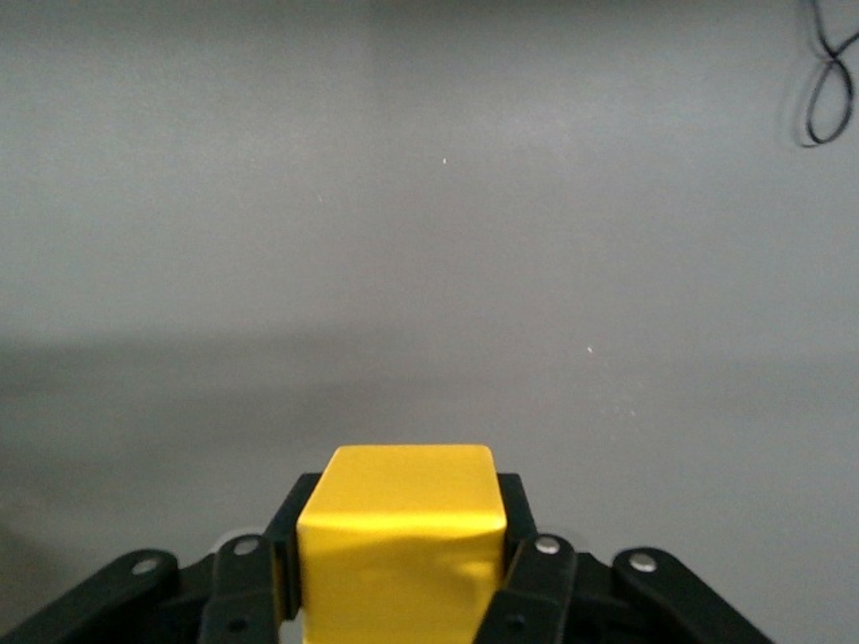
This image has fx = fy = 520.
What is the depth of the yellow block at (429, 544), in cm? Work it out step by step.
Actual size ≈ 5.0 cm
Opposite edges: (297, 544), (503, 544)
Size in the image = 503 - 297 = 206 px
Depth = focal length * actual size / size in the image = 520 * 5.0 / 206 = 12.6 cm
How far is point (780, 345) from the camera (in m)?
0.520
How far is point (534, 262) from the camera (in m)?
0.502
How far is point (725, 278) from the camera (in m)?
0.504
